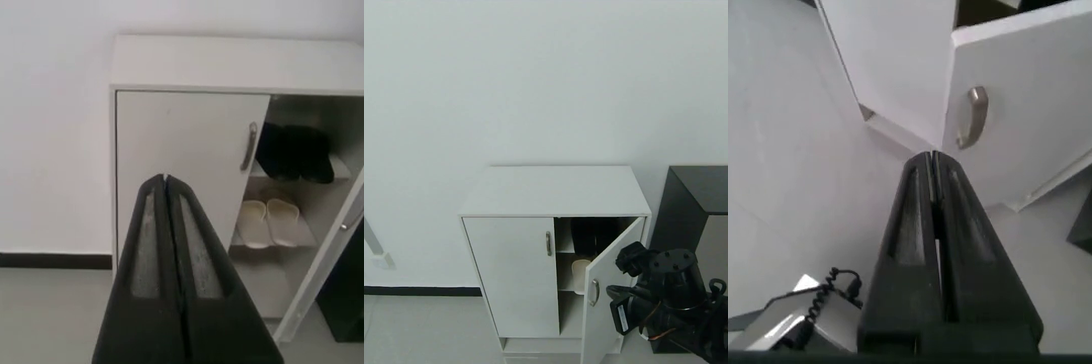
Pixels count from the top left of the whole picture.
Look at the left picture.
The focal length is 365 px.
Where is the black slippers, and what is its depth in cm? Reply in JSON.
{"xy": [297, 154], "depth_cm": 82.4}
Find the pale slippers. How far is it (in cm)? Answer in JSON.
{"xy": [276, 221], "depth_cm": 97.7}
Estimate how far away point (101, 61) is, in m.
0.84
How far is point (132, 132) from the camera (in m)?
0.63
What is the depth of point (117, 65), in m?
0.63
